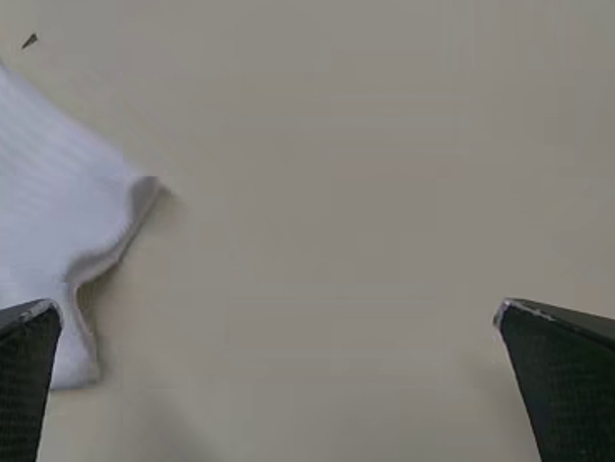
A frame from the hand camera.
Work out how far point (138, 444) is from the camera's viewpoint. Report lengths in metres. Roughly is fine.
0.13
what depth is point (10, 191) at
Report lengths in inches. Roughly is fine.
6
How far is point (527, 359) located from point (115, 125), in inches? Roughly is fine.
5
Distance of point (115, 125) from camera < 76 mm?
No.
